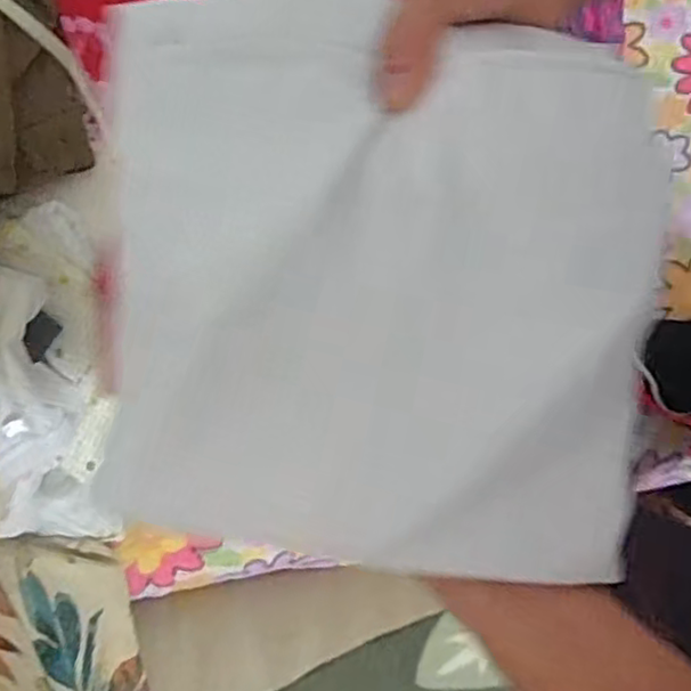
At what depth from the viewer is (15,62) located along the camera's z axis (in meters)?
0.580

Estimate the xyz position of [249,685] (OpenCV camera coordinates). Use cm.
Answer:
(-9.7, 32.2, 72.2)

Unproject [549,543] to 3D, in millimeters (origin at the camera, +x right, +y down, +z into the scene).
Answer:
(80, 78, 315)

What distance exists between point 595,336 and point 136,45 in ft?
0.729

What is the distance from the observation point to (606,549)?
31.8 centimetres

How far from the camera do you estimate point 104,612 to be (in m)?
0.653

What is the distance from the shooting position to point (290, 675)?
736 millimetres

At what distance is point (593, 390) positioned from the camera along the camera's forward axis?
0.307 meters

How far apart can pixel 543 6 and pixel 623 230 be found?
106 millimetres

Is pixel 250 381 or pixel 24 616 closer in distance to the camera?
pixel 250 381

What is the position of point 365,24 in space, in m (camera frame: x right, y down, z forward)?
(0.008, -0.137, 0.293)

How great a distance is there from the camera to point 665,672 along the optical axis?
324 millimetres

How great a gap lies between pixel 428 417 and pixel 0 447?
0.405m

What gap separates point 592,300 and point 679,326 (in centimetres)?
54.8

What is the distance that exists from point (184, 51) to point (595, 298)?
0.637 feet

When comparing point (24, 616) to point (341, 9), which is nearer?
point (341, 9)

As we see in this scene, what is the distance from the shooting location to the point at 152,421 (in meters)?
0.289

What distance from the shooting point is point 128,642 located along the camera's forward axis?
673mm

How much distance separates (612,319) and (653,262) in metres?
0.027

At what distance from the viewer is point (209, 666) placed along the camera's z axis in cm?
71.2
